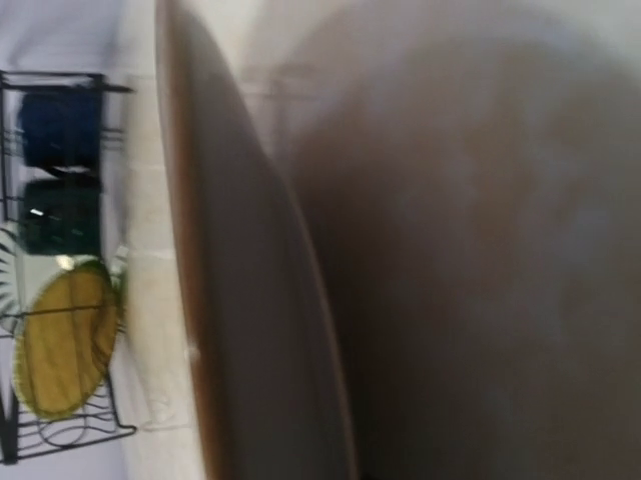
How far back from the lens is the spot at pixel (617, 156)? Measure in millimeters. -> About 67 mm.
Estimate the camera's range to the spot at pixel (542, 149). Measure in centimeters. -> I'd say 7.8 cm.
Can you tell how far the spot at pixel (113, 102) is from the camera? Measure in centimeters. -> Estimated at 51.3 cm.
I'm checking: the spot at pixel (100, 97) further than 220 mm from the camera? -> yes
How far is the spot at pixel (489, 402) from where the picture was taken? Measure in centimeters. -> Roughly 9.1 cm from the viewpoint.
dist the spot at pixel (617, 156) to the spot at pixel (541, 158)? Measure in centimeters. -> Somewhere around 1.4 cm.
